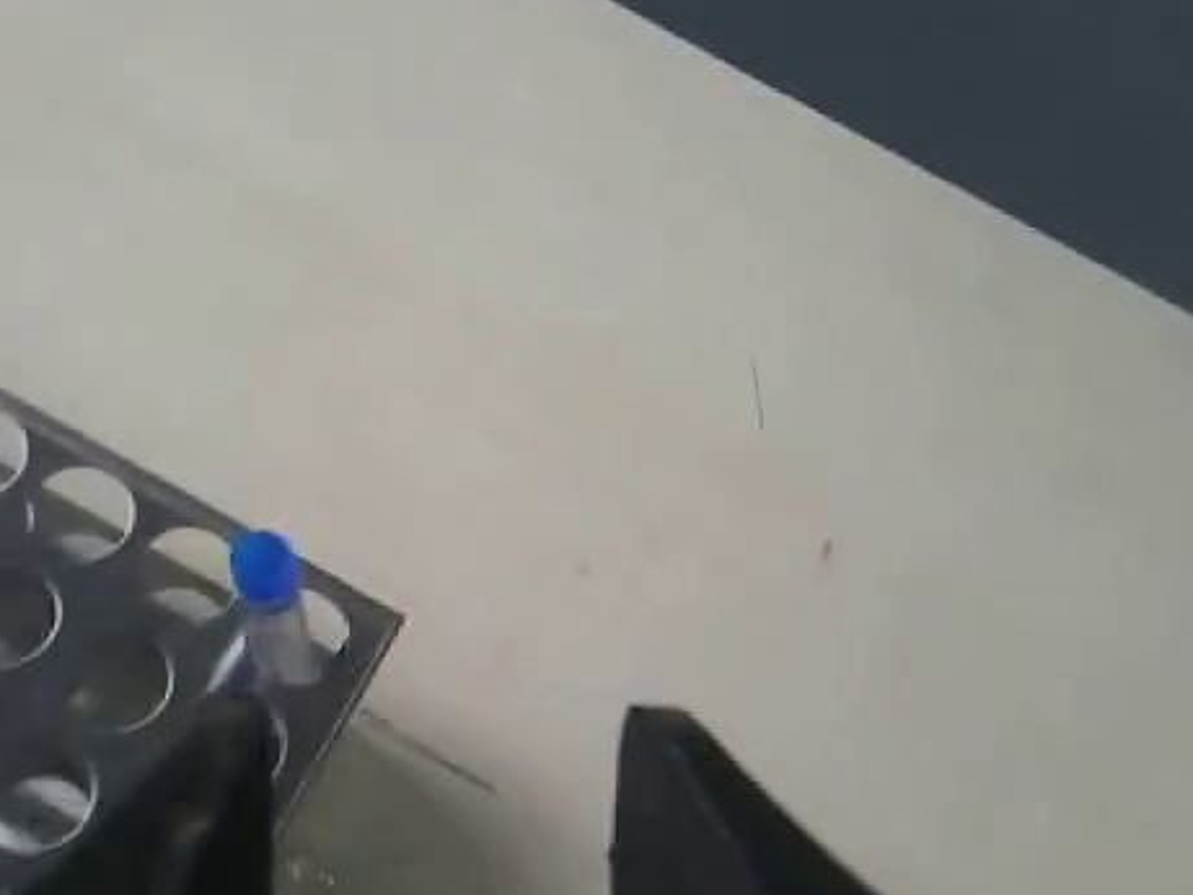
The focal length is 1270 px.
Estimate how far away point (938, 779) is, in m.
0.377
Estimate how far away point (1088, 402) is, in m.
0.460
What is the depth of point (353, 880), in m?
0.327
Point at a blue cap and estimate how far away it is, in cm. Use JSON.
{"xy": [262, 557], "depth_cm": 23.3}
